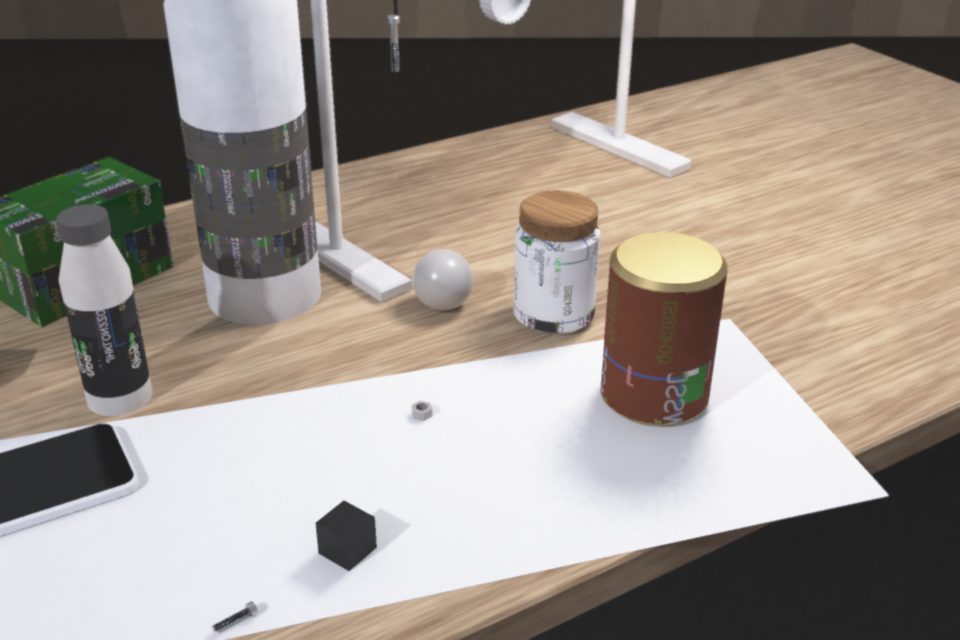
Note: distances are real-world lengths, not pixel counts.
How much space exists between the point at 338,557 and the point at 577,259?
284 mm

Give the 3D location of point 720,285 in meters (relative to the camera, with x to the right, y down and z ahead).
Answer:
(0.149, -0.021, 0.697)

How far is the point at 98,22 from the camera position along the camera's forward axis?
3400 mm

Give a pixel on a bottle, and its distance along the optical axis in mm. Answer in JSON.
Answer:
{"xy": [102, 314], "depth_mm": 709}

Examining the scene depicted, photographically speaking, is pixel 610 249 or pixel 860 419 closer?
pixel 860 419

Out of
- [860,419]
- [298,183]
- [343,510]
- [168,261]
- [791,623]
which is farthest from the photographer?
[791,623]

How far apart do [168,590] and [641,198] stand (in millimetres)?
581

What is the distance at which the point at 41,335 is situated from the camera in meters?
0.832

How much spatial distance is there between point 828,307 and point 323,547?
45.0 cm

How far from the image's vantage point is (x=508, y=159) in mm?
1099

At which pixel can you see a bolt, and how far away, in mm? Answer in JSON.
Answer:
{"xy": [236, 616], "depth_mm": 595}

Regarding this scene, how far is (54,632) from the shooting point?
592 mm

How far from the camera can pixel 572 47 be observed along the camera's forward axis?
3.377 metres

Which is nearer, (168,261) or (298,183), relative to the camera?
(298,183)

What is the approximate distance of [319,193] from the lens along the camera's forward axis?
1034 millimetres

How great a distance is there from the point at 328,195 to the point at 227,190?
0.121 metres

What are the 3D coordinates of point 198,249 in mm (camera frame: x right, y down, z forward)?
(-236, -59, 944)

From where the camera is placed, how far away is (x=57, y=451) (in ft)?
2.314

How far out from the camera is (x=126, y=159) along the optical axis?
8.814 ft
